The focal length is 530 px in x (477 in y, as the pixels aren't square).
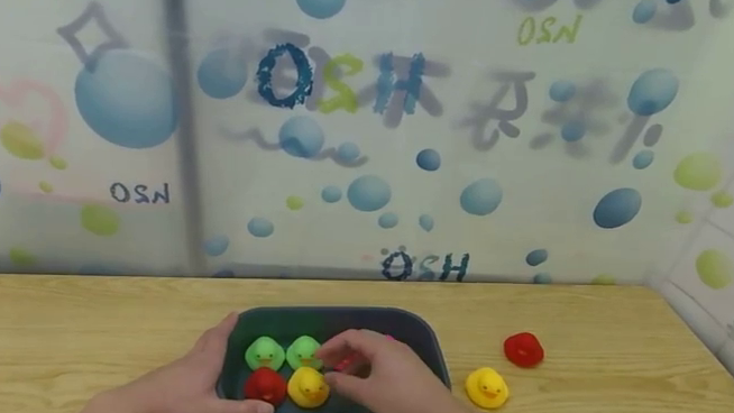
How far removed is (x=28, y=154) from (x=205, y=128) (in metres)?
0.227

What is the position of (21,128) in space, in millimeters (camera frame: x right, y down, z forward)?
(-418, -105, 607)

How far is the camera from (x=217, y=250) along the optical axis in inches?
29.45

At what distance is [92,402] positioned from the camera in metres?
0.436

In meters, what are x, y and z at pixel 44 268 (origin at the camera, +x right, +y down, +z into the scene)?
(-0.480, 0.102, 0.748)

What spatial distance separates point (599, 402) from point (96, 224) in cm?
67.6

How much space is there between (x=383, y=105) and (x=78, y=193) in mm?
413

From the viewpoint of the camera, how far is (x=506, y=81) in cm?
66.1

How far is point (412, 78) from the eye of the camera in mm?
648

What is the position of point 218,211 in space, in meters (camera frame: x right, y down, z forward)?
(-0.205, 0.007, 0.719)

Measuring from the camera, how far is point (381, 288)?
0.795 metres

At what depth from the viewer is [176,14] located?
1.814 ft

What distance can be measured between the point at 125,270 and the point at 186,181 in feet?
0.690

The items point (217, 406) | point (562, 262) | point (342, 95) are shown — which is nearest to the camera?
point (217, 406)

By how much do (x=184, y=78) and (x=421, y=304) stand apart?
460 mm

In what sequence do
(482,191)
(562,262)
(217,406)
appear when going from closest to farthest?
1. (217,406)
2. (482,191)
3. (562,262)

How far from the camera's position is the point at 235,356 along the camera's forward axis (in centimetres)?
61.5

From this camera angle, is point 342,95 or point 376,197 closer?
point 342,95

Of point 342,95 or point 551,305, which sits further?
point 551,305

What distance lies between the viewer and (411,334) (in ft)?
2.030

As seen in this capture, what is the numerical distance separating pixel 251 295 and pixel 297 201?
0.164 metres

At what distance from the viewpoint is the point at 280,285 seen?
775 mm
